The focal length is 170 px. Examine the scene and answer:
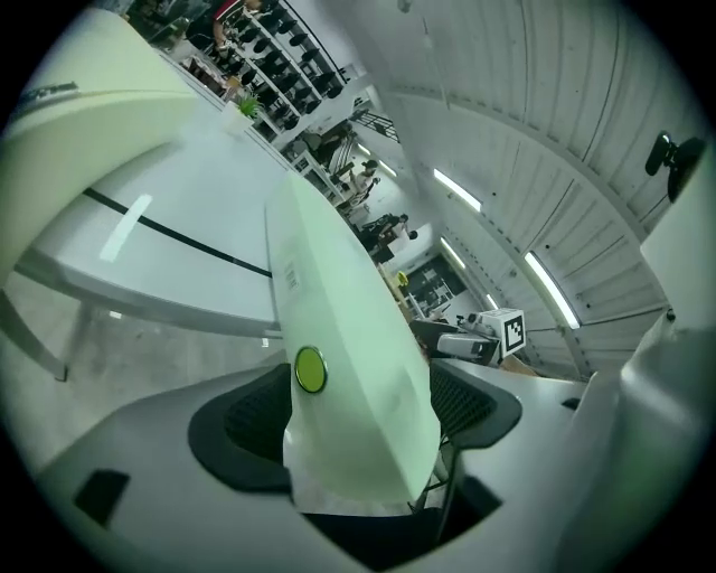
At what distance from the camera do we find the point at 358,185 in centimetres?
256.5

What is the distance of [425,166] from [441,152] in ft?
3.288

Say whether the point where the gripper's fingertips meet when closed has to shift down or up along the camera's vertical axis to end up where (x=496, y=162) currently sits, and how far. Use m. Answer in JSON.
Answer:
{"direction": "up", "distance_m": 1.740}

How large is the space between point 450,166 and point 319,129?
3.620 meters

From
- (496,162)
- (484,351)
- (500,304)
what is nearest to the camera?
(484,351)

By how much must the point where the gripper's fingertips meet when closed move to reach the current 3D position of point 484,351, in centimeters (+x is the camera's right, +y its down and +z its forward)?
(17.4, 4.6, 9.4)

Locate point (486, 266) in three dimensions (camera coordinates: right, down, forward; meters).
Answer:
(3.375, -0.448, 3.916)

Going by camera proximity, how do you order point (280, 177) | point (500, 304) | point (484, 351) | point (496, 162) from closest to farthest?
point (484, 351)
point (280, 177)
point (496, 162)
point (500, 304)

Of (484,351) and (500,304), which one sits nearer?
(484,351)

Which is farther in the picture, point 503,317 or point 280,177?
point 280,177

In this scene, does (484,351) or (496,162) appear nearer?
(484,351)

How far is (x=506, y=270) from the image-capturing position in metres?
3.038

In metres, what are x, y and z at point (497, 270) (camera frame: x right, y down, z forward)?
(3.314, -0.323, 3.430)

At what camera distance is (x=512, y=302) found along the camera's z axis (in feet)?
11.049

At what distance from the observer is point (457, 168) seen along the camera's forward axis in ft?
8.498

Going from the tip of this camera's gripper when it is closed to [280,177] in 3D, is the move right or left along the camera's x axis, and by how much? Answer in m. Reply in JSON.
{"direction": "left", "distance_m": 0.206}

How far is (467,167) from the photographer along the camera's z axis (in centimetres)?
231.2

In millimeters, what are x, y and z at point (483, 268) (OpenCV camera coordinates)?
(3440, -434, 4087)

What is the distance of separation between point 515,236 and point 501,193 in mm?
795

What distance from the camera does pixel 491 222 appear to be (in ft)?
8.705

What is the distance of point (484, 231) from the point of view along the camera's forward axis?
2.767 metres

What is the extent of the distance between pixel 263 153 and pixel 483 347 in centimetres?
61.7

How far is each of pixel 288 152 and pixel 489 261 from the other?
497.8 centimetres

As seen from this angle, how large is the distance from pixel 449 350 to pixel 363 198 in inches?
121.50

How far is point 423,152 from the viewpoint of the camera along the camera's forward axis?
10.558 feet

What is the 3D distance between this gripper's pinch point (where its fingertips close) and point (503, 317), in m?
0.237

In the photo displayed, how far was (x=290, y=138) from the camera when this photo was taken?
2292 mm
